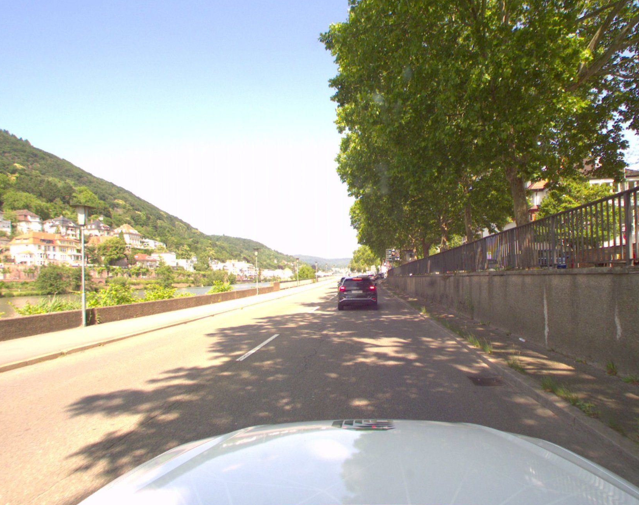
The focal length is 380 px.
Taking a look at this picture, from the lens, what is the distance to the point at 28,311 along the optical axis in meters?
14.3

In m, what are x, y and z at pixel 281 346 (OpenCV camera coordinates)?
(-0.80, 2.05, 8.39)

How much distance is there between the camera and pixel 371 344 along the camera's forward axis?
820 cm

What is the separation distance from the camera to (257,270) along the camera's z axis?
35.1 metres

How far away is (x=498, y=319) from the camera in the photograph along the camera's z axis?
29.4 ft

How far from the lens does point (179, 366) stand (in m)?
6.85

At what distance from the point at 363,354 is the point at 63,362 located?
20.4 feet

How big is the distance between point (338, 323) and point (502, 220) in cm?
2314

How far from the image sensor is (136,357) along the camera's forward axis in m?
8.29

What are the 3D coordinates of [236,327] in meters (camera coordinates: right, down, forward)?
(-2.57, 2.37, 12.22)

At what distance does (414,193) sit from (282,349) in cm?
984

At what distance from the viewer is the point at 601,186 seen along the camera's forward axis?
34.7 metres

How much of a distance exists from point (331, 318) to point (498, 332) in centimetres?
636

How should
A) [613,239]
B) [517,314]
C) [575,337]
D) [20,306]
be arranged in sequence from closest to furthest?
[613,239], [575,337], [517,314], [20,306]

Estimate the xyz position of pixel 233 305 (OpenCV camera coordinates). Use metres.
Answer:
(-5.04, 3.15, 23.12)

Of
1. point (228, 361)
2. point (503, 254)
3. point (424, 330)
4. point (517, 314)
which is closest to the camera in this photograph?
point (228, 361)

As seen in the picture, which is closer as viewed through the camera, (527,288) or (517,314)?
(527,288)

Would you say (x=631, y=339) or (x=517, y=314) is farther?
(x=517, y=314)

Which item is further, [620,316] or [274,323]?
[274,323]

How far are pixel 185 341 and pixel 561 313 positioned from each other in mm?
8632

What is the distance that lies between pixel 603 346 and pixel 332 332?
643cm

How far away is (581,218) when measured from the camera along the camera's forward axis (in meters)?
5.75

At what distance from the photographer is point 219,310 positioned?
19.5m
